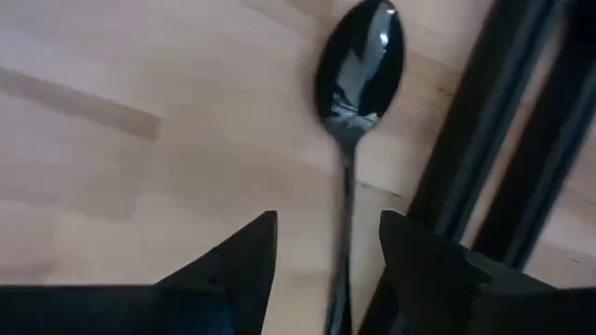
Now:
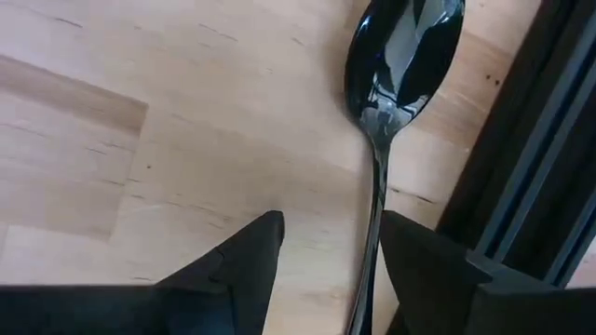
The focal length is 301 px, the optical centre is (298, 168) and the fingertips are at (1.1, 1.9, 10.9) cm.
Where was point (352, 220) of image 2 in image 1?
[329, 214]
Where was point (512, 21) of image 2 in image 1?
[456, 46]
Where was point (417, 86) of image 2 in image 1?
[372, 100]
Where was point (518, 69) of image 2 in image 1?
[465, 83]
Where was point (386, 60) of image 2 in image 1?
[339, 84]
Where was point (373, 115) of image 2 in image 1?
[337, 123]
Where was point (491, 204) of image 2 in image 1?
[448, 196]
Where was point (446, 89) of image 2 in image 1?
[404, 100]
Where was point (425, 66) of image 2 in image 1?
[379, 84]
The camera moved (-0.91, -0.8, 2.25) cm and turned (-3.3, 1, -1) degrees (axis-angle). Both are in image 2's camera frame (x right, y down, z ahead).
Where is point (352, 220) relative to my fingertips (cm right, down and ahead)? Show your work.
Same point in image 1: (329, 214)
Lens distortion: small
Corrected for the turn = (329, 214) rotated by (3.3, -1, 1) degrees = (323, 197)
Disparity in x = 323 - 352 = -29 px
Pixels from centre = 323 - 298 = 25 px
Depth = (focal length * move right - pixels from centre * move ahead) / disparity = (301 * (-0.91) - 25 * 2.25) / (-29) = (-273.91 - 56.25) / (-29) = -330.16 / (-29) = 11.4 cm
Right of the camera = (x - centre x) * depth / focal length = (352 - 298) * 11.4 / 301 = 2.0 cm
Down from the camera = (y - centre y) * depth / focal length = (220 - 168) * 11.4 / 301 = 2.0 cm
Offset = (right, down, depth) - fingertips = (2.0, 2.0, 11.4) - (1.1, 1.9, 10.9) = (0.9, 0.1, 0.5) cm
Between the fingers? yes
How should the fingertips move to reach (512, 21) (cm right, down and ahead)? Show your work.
Same point in image 1: (456, 46)
Lens distortion: small
Corrected for the turn = (456, 46) rotated by (3.3, -1, 1) degrees = (456, 29)
Disparity in x = 456 - 512 = -56 px
Pixels from centre = 456 - 298 = 158 px
Depth = (focal length * move right - pixels from centre * move ahead) / disparity = (301 * (-0.91) - 158 * 2.25) / (-56) = (-273.91 - 355.5) / (-56) = -629.41 / (-56) = 11.2 cm
Right of the camera = (x - centre x) * depth / focal length = (512 - 298) * 11.2 / 301 = 8.0 cm
Down from the camera = (y - centre y) * depth / focal length = (21 - 168) * 11.2 / 301 = -5.5 cm
Offset = (right, down, depth) - fingertips = (8.0, -5.5, 11.2) - (1.1, 1.9, 10.9) = (6.9, -7.4, 0.3) cm
Between the fingers? no
